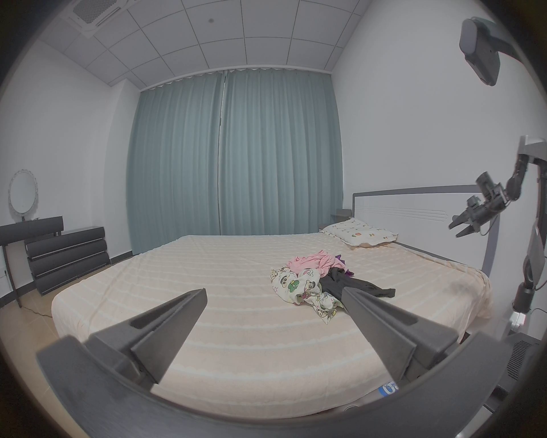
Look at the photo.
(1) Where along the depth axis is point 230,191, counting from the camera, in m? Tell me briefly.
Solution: Seen from the camera, point 230,191 lies at a depth of 1.851m.
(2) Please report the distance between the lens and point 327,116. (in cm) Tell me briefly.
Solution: The estimated depth of point 327,116 from the camera is 181.3cm.
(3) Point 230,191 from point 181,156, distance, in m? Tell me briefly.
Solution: As the crow flies, point 230,191 to point 181,156 is 0.884m.
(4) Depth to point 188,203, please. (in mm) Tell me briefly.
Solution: The estimated depth of point 188,203 from the camera is 1837mm.
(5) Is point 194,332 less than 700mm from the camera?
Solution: yes
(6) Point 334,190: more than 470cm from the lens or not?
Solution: no
